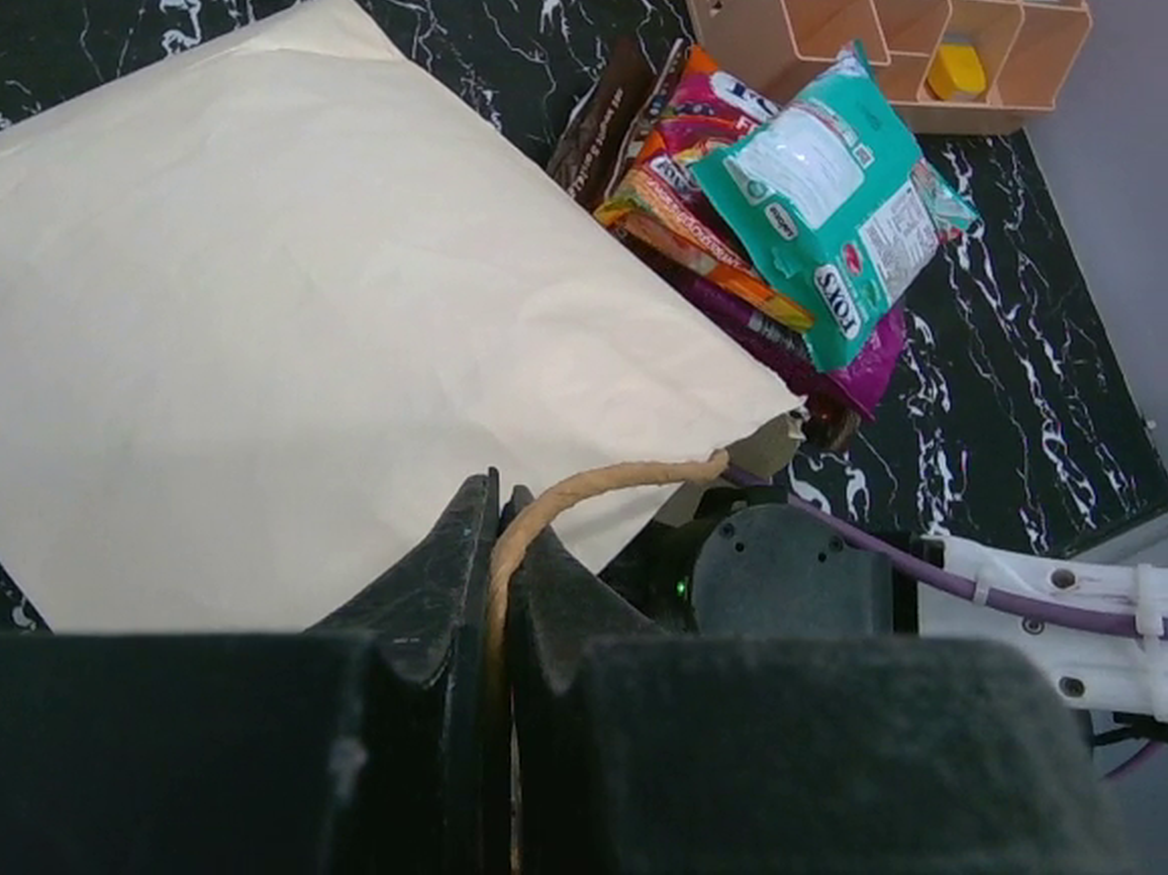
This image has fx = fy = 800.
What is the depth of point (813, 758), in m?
0.030
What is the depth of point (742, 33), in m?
0.559
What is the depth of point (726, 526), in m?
0.237
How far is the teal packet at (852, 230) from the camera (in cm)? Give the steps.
Physical size ≈ 12.2 cm
Edges: (773, 119), (900, 296)
Size in pixels = √((900 - 773)² + (296 - 119)²) = 218 px
Distance from the camera = focal length · physical size / size in pixels = 800 · 12.2 / 218 = 44.8 cm
